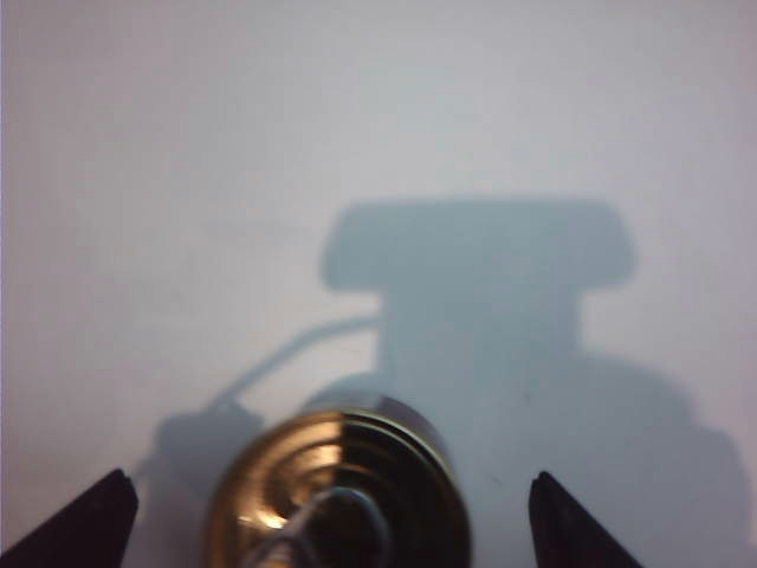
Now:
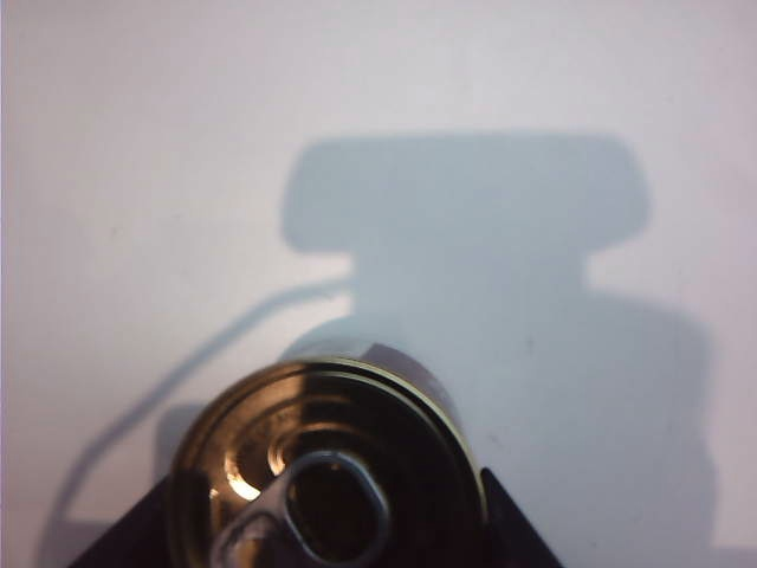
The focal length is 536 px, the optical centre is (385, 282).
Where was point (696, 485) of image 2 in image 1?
[667, 526]
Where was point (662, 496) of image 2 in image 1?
[639, 535]
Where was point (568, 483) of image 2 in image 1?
hidden
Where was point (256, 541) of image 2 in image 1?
on the gripper
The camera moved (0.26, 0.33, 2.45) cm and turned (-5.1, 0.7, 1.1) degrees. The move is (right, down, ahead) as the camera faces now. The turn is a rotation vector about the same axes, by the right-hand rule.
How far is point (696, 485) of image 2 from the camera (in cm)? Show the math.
Same point in image 1: (667, 526)
Lens distortion: small
With the camera's turn undone = (667, 526) rotated by (5.1, -0.7, -1.1) degrees = (653, 464)
Shift in x = 653 - 696 = -43 px
Pixels from centre = 653 - 385 = 268 px
Depth = (focal length × move right - pixels from centre × move ahead) / shift = (536 × 0.26 - 268 × 2.45) / (-43) = (139.36 - 656.6) / (-43) = -517.24 / (-43) = 12.0 cm
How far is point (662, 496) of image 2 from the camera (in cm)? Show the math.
Same point in image 1: (639, 535)
Lens distortion: small
With the camera's turn undone = (639, 535) rotated by (5.1, -0.7, -1.1) degrees = (626, 473)
Shift in x = 626 - 662 = -36 px
Pixels from centre = 626 - 385 = 241 px
Depth = (focal length × move right - pixels from centre × move ahead) / shift = (536 × 0.26 - 241 × 2.45) / (-36) = (139.36 - 590.45) / (-36) = -451.09 / (-36) = 12.5 cm
